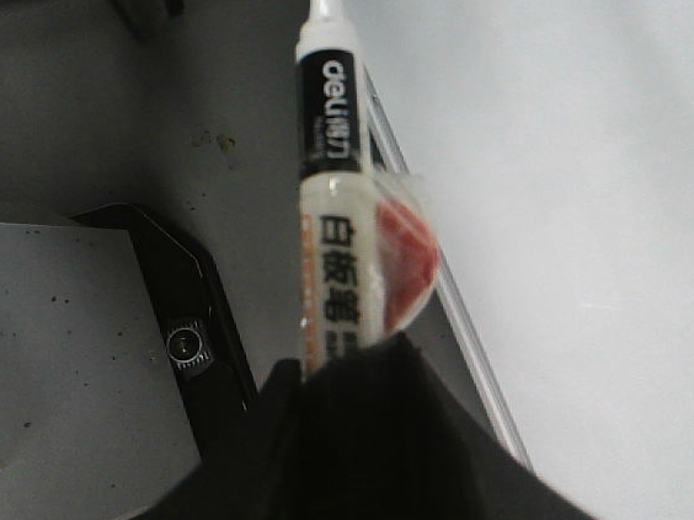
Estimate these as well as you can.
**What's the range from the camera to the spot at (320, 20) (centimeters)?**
About 12.7 centimeters.

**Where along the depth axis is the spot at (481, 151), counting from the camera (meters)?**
About 0.359 meters.

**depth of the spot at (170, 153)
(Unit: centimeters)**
About 96.2 centimeters.

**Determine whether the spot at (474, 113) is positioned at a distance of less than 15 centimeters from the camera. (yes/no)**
No.

